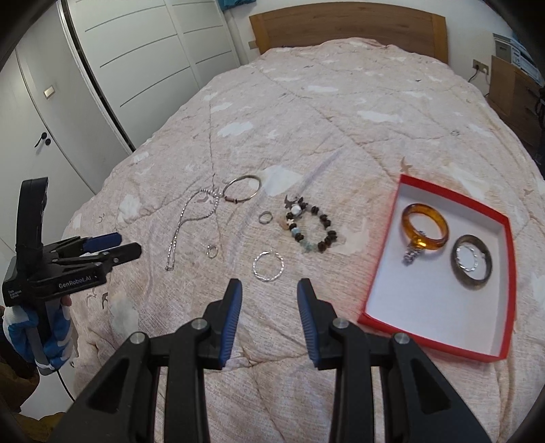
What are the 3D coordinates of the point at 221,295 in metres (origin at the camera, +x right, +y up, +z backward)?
(-0.060, -0.082, -0.246)

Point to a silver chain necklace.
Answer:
[192, 216]

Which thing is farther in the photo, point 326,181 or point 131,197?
point 131,197

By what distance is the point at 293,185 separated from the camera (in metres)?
0.313

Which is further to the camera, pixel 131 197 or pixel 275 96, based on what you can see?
pixel 275 96

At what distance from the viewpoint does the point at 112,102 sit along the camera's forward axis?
715 millimetres

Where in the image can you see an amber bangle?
(424, 226)

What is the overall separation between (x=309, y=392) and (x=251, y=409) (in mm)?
65

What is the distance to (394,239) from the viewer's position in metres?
0.227

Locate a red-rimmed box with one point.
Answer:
(439, 327)

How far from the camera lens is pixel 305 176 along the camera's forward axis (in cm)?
31.8

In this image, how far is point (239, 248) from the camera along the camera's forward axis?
0.899ft

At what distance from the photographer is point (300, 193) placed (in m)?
0.299

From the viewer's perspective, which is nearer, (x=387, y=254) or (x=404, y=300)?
(x=404, y=300)

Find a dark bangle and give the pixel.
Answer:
[471, 262]

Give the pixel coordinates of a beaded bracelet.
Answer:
(312, 224)

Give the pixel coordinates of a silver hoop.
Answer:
[267, 266]

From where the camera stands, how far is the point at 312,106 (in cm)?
48.7

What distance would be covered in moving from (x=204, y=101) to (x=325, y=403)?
104.1cm

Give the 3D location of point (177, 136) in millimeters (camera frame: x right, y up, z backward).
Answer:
(-298, 300, -583)

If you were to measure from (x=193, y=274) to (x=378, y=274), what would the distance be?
0.241 meters

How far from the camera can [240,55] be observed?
1.452m

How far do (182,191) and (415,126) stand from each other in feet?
1.772
